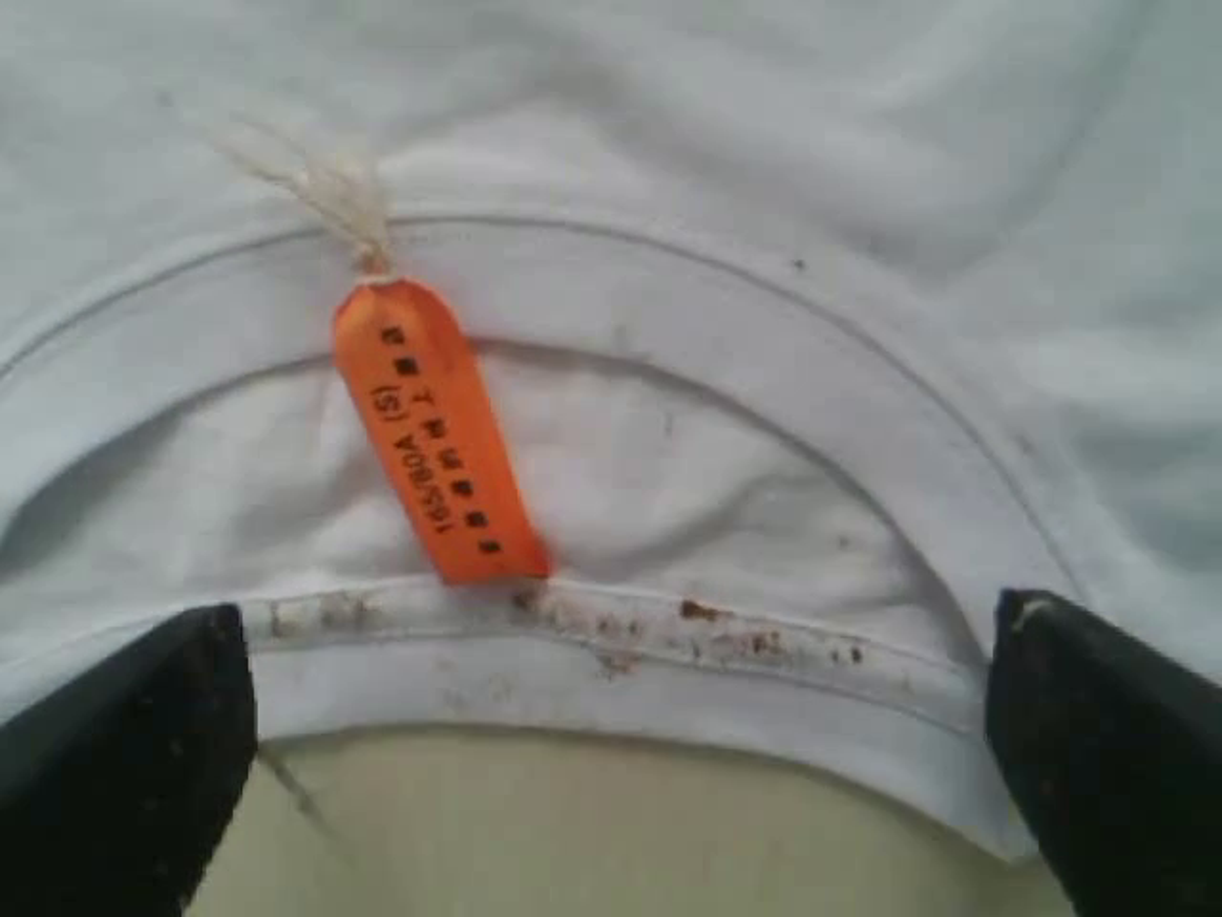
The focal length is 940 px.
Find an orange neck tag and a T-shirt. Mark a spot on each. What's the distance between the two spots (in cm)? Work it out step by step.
Orange neck tag: at (405, 358), depth ≈ 13.5 cm
T-shirt: at (829, 291), depth ≈ 13.8 cm
Offset across the image ≈ 6.2 cm
Depth offset = 13.8 - 13.5 = 0.3 cm
Distance = sqrt(offset across the image^2 + depth offset^2) = sqrt(6.2^2 + 0.3^2) = 6.2 cm
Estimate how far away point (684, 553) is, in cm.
14.8
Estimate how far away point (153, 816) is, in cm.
9.7
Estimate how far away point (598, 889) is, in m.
0.165
